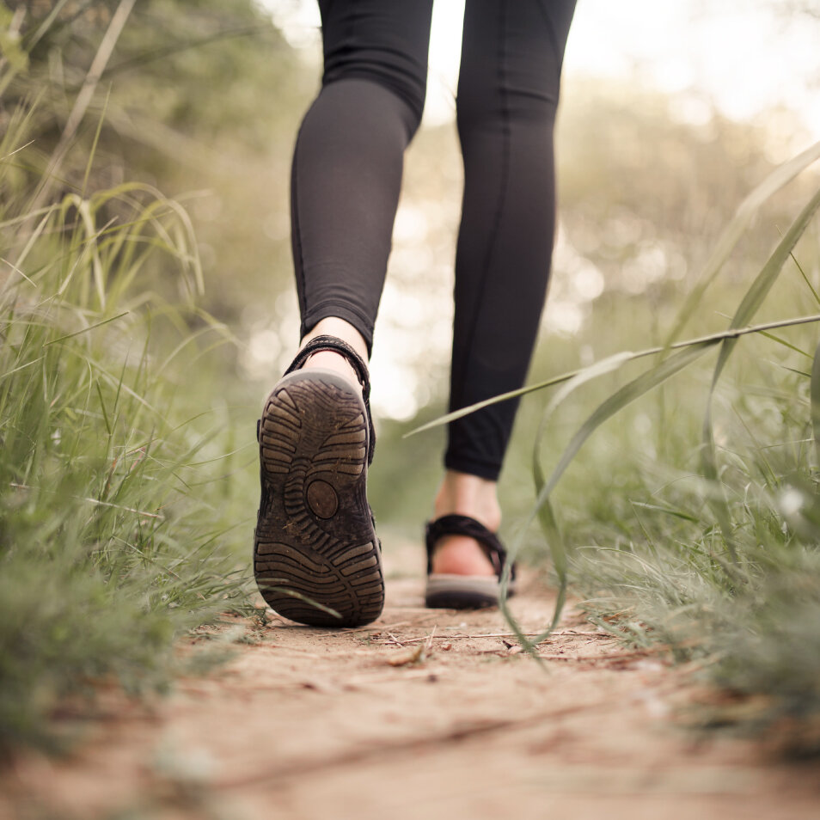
[request] Is the hiking sandal at <318, 496> more than 10 cm in width?
[reply] No.
[request] How far does the camera sit from the hiking sandal at <318, 496>?
[reply] The camera is 85.3 cm from the hiking sandal at <318, 496>.
